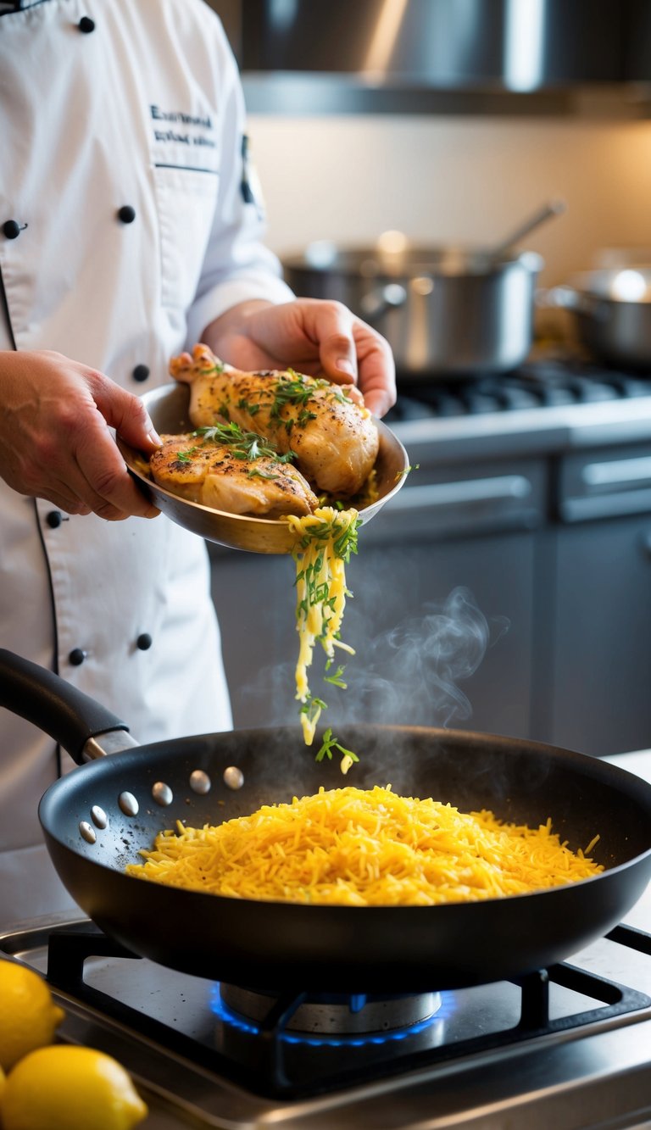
Measured from the camera, the farther of the stock pot at (431, 302) and pixel (86, 263) is the stock pot at (431, 302).
Between pixel (592, 28) and pixel (553, 762), the one more in the foreground is pixel (553, 762).
The camera is separated from the grilled chicken piece at (287, 417) by 1.4 m.
The metal bowl sits 1.3 m from the camera.
Pixel (249, 513) appears at a camera distance of 1.3 m.
